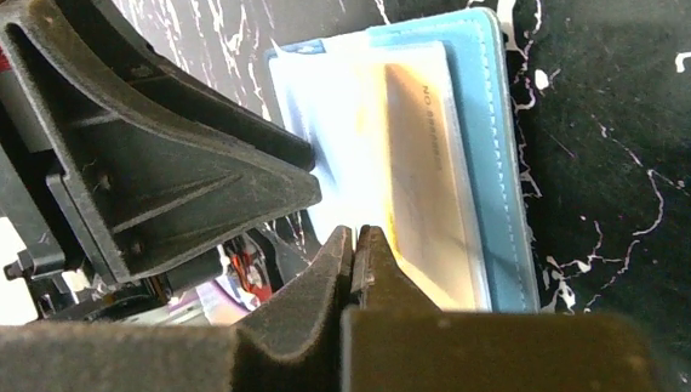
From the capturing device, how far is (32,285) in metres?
0.386

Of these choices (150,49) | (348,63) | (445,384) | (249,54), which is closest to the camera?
(445,384)

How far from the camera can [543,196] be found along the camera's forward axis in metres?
0.141

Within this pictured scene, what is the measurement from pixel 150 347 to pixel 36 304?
0.411 meters

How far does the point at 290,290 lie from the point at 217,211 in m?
0.117

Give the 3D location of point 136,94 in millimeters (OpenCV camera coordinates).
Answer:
(-69, -34, 179)

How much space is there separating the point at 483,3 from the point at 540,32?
0.020 m

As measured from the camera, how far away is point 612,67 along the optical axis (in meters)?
0.110

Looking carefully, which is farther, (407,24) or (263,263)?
(263,263)

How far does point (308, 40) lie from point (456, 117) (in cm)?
9.8

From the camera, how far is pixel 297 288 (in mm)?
98

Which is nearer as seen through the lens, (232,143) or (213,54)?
(232,143)

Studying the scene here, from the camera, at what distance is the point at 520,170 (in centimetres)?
14.5

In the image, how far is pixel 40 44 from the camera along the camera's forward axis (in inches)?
5.99

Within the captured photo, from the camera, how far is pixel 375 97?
176 mm

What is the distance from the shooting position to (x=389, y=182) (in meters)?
0.187

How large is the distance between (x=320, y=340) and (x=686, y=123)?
85 millimetres

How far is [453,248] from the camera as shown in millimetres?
171

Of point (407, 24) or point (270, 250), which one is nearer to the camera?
point (407, 24)

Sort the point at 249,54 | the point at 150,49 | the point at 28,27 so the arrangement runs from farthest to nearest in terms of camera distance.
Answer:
the point at 249,54
the point at 150,49
the point at 28,27

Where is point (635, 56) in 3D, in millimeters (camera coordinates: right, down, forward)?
(61, -29, 104)

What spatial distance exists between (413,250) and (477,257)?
0.109ft

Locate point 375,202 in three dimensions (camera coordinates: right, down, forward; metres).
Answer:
(0.012, 0.002, 0.201)
